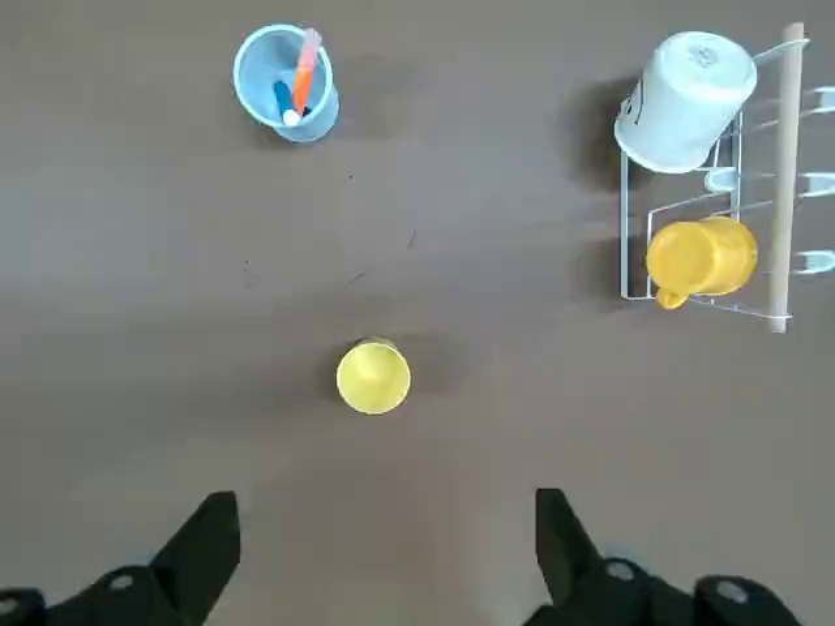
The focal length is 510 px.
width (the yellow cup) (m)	0.08
